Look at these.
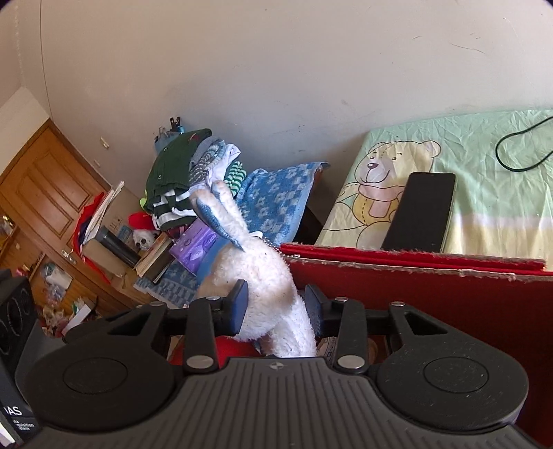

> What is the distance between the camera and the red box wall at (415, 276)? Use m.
around 0.130 m
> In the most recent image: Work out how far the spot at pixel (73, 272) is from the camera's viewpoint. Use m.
around 1.580 m
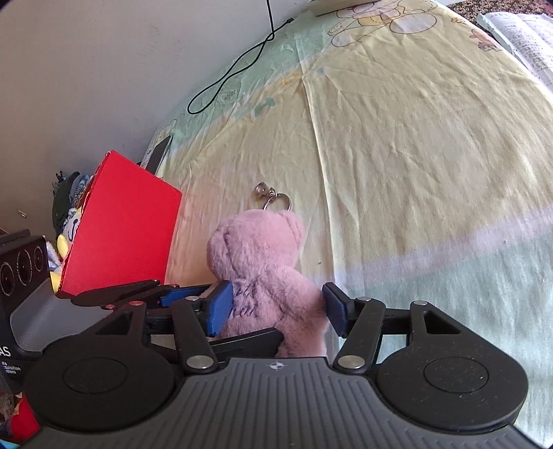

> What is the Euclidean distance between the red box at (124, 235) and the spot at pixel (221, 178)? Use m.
around 0.138 m
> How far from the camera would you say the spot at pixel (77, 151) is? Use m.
around 0.760 m
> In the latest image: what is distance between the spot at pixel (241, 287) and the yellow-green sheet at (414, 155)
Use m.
around 0.145 m
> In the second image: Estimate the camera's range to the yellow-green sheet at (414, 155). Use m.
around 0.159 m
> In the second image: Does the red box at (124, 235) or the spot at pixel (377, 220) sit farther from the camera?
the red box at (124, 235)
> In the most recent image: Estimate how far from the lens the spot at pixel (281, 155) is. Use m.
around 0.251 m
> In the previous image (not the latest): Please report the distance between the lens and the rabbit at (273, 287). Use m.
around 0.142 m
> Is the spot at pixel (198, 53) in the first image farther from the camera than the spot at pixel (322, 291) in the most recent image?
yes
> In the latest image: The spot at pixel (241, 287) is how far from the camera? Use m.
around 0.134 m
